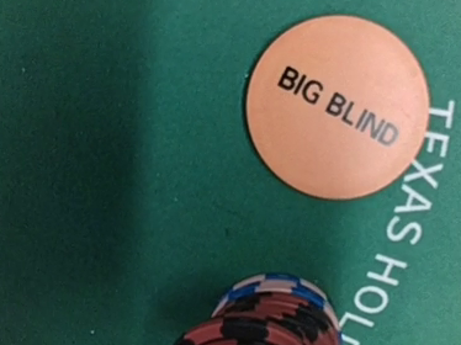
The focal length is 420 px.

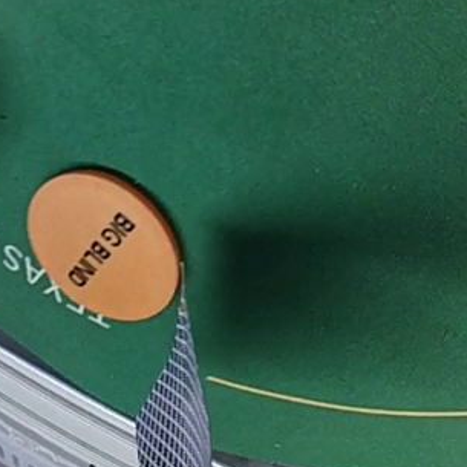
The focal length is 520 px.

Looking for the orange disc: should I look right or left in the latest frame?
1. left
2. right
1
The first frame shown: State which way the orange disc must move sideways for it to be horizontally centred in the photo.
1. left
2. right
1
